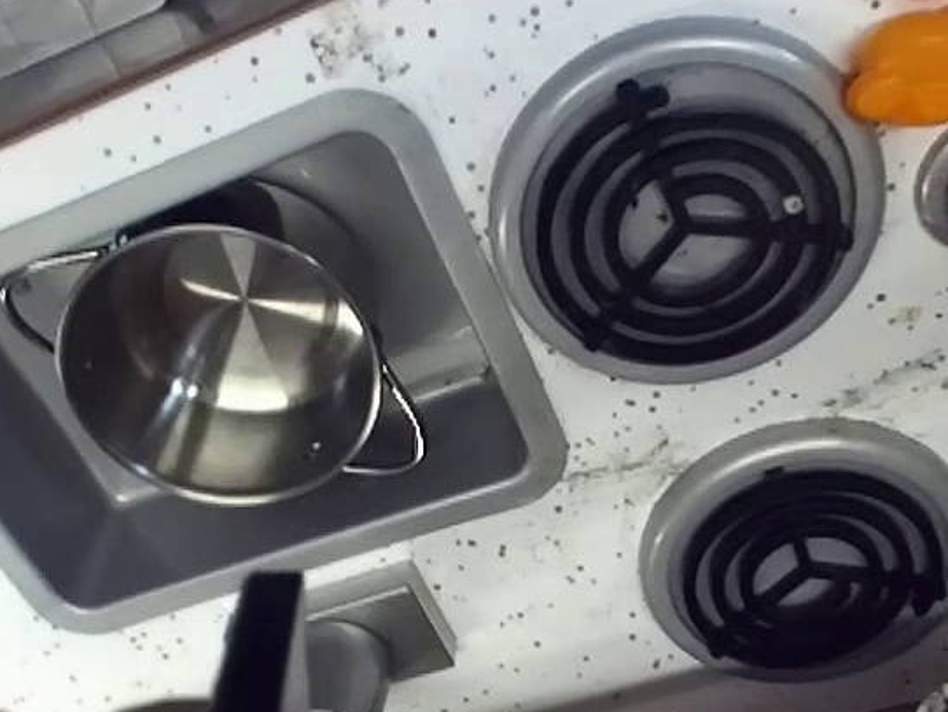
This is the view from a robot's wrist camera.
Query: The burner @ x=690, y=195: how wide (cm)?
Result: ~13.2 cm
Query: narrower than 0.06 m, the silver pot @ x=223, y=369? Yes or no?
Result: No
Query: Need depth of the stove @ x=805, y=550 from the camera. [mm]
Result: ~514 mm
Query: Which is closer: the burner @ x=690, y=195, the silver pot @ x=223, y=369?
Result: The burner
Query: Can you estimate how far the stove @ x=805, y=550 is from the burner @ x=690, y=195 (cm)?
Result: ~16.0 cm
